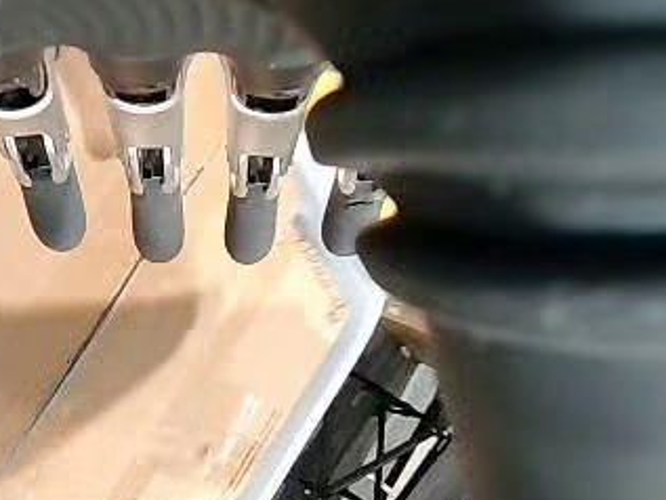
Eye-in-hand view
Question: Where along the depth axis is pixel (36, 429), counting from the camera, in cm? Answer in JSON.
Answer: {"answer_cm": 18.6}

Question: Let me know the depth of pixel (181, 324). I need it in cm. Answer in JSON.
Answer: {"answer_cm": 23.0}

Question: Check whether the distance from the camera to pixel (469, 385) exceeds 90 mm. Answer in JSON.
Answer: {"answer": false}

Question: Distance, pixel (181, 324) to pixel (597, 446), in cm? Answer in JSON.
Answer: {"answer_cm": 18.9}

